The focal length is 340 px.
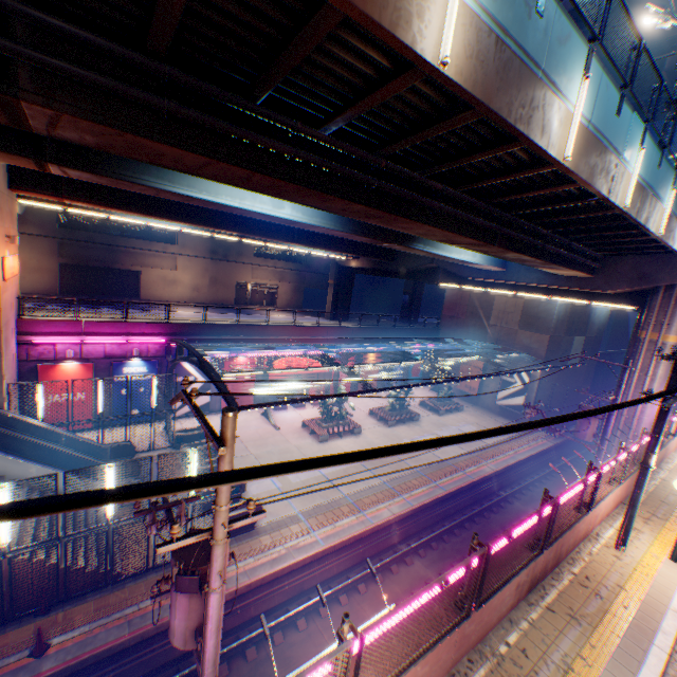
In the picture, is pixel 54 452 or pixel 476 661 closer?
pixel 476 661

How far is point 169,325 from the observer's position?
2325 cm

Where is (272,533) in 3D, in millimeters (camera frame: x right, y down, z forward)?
(-3024, 8928, 15484)

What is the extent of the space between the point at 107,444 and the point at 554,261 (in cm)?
2554

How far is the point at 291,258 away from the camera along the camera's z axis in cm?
5100

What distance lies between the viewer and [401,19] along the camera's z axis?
487cm

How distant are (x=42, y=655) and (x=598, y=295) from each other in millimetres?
29858

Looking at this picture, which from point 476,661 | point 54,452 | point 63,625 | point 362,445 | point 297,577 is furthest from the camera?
point 362,445

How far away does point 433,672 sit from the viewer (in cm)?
496

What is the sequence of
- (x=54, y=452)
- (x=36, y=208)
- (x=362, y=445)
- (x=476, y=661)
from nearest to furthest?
(x=476, y=661), (x=54, y=452), (x=362, y=445), (x=36, y=208)

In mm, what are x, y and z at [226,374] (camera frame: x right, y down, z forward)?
(-4994, 1633, 15148)

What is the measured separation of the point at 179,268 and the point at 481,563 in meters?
44.2

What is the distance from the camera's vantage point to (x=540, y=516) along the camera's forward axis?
264 inches

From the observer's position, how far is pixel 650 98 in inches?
427

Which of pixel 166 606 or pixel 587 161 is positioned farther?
pixel 166 606

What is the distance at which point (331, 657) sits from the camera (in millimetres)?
3264

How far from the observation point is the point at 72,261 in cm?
3547

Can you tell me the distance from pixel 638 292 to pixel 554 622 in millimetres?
20510

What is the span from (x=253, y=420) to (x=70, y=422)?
37.9ft

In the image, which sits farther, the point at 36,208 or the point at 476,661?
the point at 36,208

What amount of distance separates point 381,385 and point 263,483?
20632mm

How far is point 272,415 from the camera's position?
26.6m

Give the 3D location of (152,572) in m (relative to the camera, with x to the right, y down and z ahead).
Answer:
(-7.04, 8.88, 12.84)
